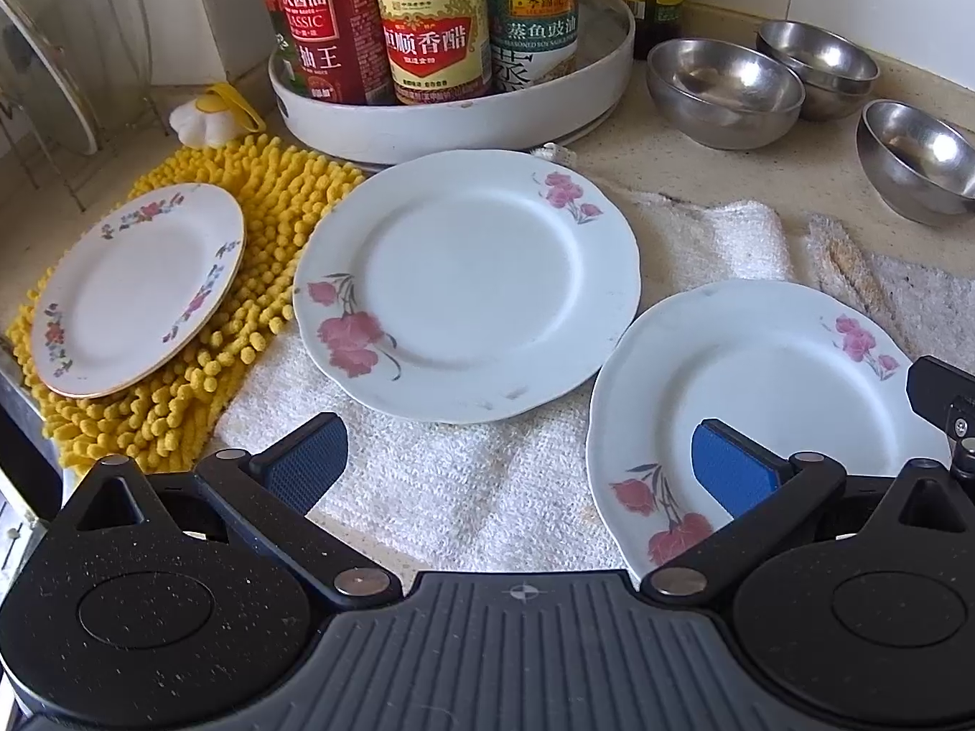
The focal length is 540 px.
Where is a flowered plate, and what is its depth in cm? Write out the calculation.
Position in the image: (471, 284)
Edge pixels: (295, 286), (640, 286)
Size in the image = 640 - 295 = 345 px
True size ≈ 17.1 cm
Distance from the camera = focal length × true size / size in the image = 540 × 17.1 / 345 = 26.8 cm
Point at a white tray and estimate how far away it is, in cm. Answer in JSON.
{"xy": [379, 136], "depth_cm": 31.1}
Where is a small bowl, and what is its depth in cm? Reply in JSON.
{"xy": [838, 64], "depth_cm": 37.7}
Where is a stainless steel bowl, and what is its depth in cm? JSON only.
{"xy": [730, 116], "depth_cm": 30.8}
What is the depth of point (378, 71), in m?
0.307
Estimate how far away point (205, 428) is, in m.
0.222
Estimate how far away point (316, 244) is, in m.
0.274
